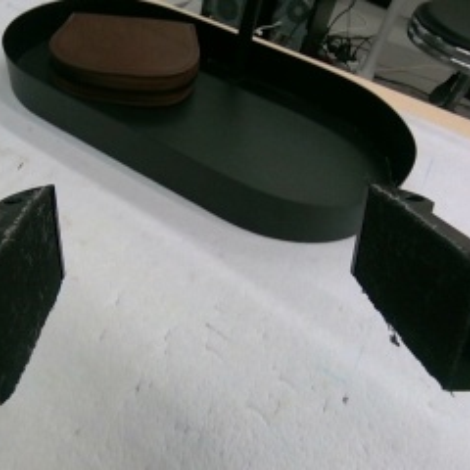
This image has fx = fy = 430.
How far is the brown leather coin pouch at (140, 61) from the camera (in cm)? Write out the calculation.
Real size ~ 10.1 cm
Edge pixels: (52, 54), (199, 66)
Size in pixels = sqrt((199 - 52)**2 + (66 - 54)**2) = 147 px
Distance = focal length * real size / size in pixels = 430 * 10.1 / 147 = 29.5 cm
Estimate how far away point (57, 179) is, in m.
0.247
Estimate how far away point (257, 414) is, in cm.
17.0
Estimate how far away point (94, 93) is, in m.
0.296
